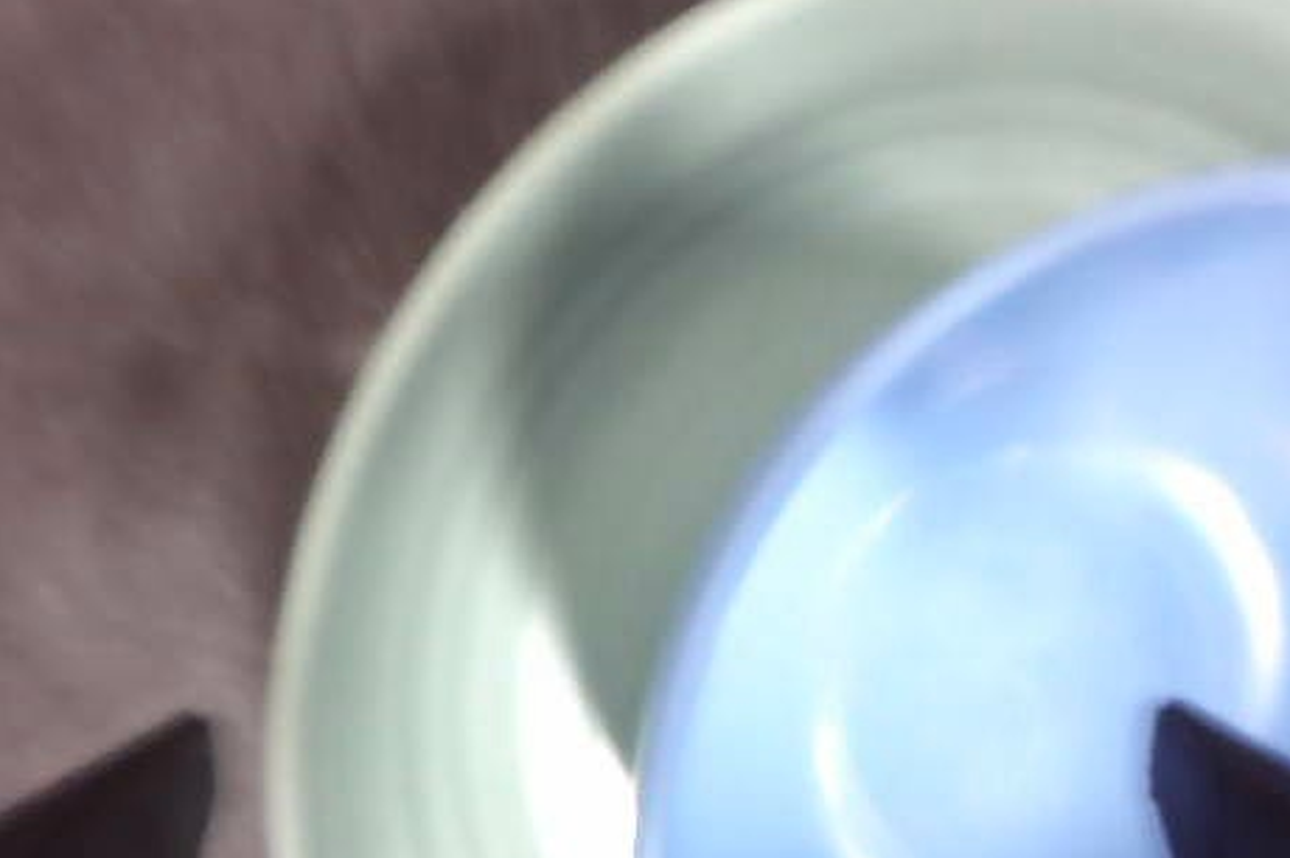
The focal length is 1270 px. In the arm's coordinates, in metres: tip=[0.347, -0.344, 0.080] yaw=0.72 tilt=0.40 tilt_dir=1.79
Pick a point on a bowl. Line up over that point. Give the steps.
Bowl: pixel (1089, 604)
Spot straight below the gripper: (691, 733)
Gap right in the image ≈ 0.068 m
Gap up in the image ≈ 0.004 m
Image right, in the arm's axes = (cos(yaw), sin(yaw)) = (cos(0.72), sin(0.72)) = (0.752, 0.659)
Image up, in the arm's axes = (-sin(yaw), cos(yaw)) = (-0.659, 0.752)
Move = gap right · image right + gap up · image up = 0.068 · (0.752, 0.659) + 0.004 · (-0.659, 0.752) = (0.049, 0.048) m
Target = tip + move = (0.347, -0.344) + (0.049, 0.048) = (0.396, -0.296) m
Distance to move = √(0.049² + 0.048²) = 0.069 m
Lined up to begin with (within 0.02 m)? 0.069 ≥ 0.02, so no
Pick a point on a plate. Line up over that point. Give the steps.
Plate: pixel (497, 464)
Spot straight below the gripper: (691, 733)
Gap right in the image ≈ -0.017 m
Gap up in the image ≈ 0.027 m
Image right, in the arm's axes = (cos(yaw), sin(yaw)) = (cos(0.72), sin(0.72)) = (0.752, 0.659)
Image up, in the arm's axes = (-sin(yaw), cos(yaw)) = (-0.659, 0.752)
Move = gap right · image right + gap up · image up = -0.017 · (0.752, 0.659) + 0.027 · (-0.659, 0.752) = (-0.031, 0.009) m
Target = tip + move = (0.347, -0.344) + (-0.031, 0.009) = (0.316, -0.335) m
Distance to move = √((-0.031)² + 0.009²) = 0.032 m
Lined up to begin with (within 0.02 m)? 0.032 ≥ 0.02, so no
